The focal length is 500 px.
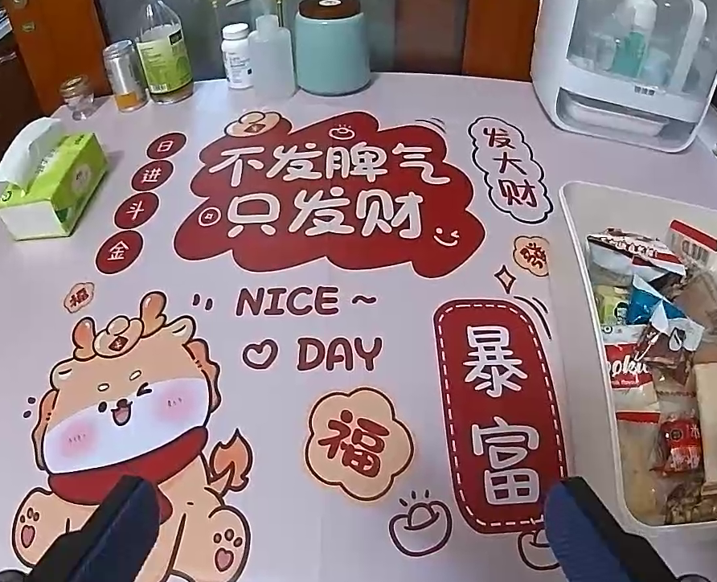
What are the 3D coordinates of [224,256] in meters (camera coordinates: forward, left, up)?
(0.480, 0.133, 0.036)

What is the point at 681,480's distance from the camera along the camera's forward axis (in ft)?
1.013

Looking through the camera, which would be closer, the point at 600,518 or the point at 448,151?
the point at 600,518

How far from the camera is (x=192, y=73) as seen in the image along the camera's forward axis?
750 mm

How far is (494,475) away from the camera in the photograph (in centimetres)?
33.8

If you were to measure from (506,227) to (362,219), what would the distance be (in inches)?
6.02

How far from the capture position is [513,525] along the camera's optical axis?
0.313m

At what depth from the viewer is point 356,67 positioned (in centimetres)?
66.8

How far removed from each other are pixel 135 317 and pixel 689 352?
1.631ft

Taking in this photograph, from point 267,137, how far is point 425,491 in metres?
0.481

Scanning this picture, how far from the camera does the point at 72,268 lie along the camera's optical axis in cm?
47.7

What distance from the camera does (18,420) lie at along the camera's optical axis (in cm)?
36.0

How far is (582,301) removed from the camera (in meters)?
0.350

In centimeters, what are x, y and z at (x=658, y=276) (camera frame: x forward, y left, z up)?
(38.0, -26.5, 2.0)

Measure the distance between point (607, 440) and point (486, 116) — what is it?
0.516m

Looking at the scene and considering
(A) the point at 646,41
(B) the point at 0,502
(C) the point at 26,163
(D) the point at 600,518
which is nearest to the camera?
(D) the point at 600,518

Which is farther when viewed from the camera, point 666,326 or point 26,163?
point 26,163

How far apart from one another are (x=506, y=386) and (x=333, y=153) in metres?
0.356

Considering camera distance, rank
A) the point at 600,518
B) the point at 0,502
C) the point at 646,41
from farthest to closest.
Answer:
the point at 646,41
the point at 0,502
the point at 600,518

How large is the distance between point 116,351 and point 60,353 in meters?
0.063

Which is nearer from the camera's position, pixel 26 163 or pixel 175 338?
pixel 175 338

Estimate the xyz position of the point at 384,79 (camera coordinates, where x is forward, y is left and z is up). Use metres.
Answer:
(0.728, -0.042, 0.333)

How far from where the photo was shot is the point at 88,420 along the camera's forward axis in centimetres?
36.3
